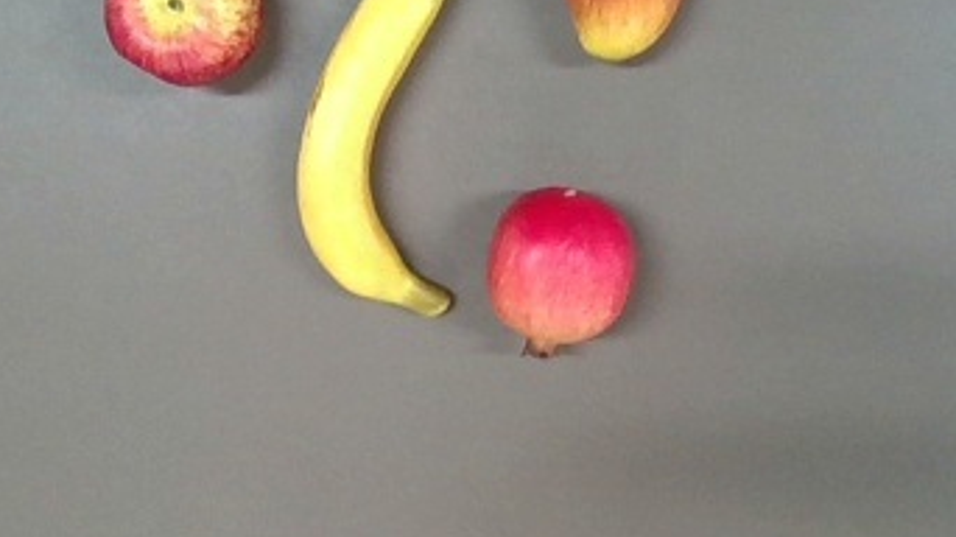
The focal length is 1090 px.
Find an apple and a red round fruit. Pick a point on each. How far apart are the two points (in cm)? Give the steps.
Apple: at (183, 4), depth ≈ 51.8 cm
Red round fruit: at (563, 247), depth ≈ 52.5 cm
Difference across the image ≈ 21.7 cm
Depth difference = 52.5 - 51.8 = 0.7 cm
Straight-line distance = sqrt(difference across the image^2 + depth difference^2) = sqrt(21.7^2 + 0.7^2) = 21.7 cm
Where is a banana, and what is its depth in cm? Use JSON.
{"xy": [381, 37], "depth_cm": 54.0}
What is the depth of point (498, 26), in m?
0.570
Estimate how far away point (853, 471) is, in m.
0.604
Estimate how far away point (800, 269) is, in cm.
58.4
